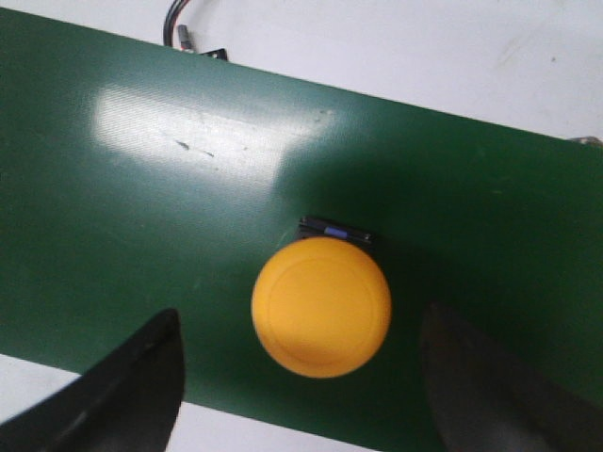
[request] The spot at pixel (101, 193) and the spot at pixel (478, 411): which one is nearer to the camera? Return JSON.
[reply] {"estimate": "spot at pixel (478, 411)"}
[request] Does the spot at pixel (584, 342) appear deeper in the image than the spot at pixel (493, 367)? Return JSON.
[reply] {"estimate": true}
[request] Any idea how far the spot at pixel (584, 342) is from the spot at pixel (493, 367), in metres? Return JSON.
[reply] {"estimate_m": 0.144}
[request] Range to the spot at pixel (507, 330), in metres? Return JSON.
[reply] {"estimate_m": 0.197}
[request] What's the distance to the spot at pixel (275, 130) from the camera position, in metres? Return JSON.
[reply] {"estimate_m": 0.196}
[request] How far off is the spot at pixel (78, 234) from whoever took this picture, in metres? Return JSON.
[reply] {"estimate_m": 0.203}
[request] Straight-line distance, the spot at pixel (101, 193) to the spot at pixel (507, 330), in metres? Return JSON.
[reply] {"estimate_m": 0.183}
